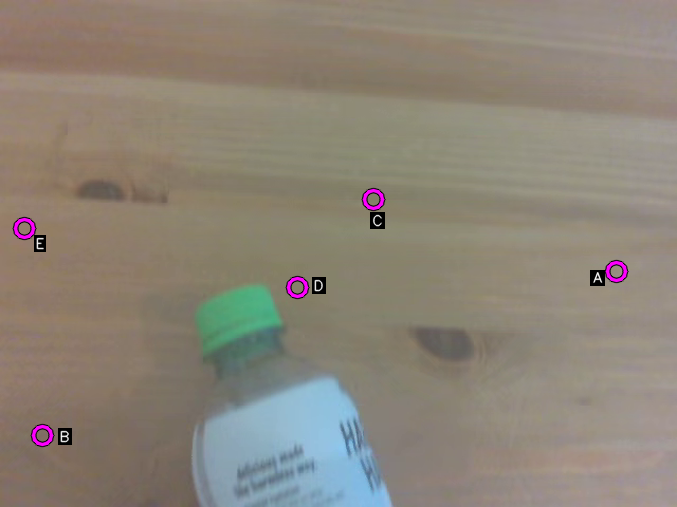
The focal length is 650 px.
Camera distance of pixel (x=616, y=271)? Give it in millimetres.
roughly 299 mm
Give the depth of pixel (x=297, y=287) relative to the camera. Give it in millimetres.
roughly 281 mm
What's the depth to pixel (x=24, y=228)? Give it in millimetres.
roughly 275 mm
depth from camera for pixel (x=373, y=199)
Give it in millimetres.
roughly 297 mm
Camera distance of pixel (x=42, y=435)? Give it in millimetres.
roughly 251 mm
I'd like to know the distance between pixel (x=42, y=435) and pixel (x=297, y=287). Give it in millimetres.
roughly 114 mm
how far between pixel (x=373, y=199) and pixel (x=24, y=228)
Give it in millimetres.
roughly 150 mm
